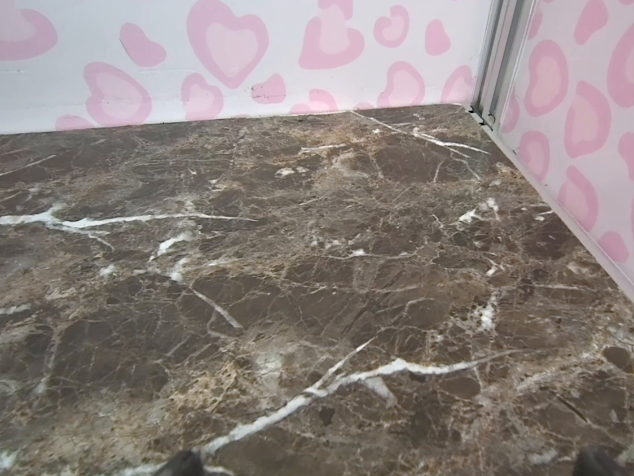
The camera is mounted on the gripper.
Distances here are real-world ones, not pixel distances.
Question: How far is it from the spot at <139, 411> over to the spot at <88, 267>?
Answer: approx. 11.1 centimeters

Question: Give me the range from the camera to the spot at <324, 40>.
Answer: approx. 41.2 centimeters

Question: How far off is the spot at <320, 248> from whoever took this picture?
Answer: approx. 27.2 centimeters

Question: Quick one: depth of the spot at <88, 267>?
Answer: approx. 27.3 centimeters

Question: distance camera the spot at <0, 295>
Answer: approx. 26.2 centimeters

